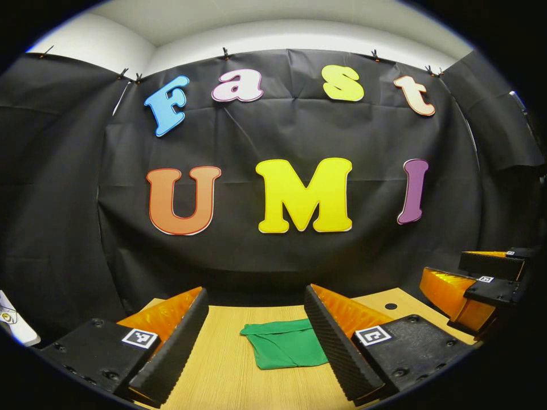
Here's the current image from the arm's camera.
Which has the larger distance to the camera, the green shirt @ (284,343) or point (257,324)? point (257,324)
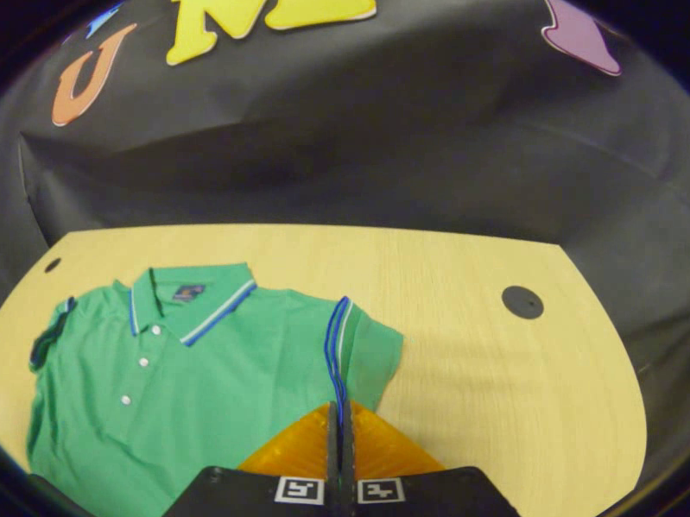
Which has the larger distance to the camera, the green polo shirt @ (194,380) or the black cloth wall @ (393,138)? black cloth wall
